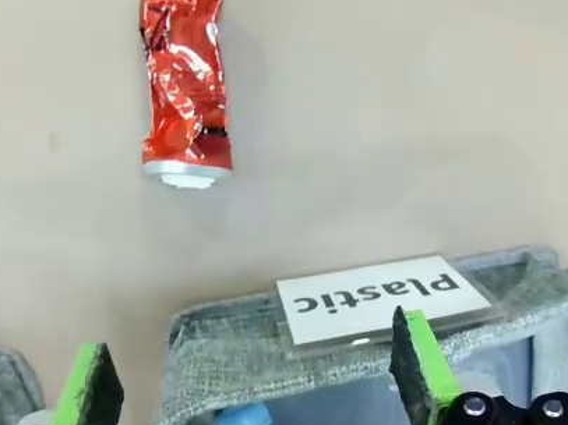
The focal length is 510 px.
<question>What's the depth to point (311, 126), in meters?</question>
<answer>The depth is 0.326m.</answer>
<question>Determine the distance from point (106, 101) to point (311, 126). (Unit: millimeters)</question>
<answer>They're about 136mm apart.</answer>
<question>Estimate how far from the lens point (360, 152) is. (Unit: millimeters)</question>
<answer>I'd say 330mm.</answer>
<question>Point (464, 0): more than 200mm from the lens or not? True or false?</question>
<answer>true</answer>
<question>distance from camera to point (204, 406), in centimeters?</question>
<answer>Roughly 19.1cm from the viewpoint.</answer>
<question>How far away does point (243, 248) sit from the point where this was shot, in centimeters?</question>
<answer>About 31.9cm.</answer>
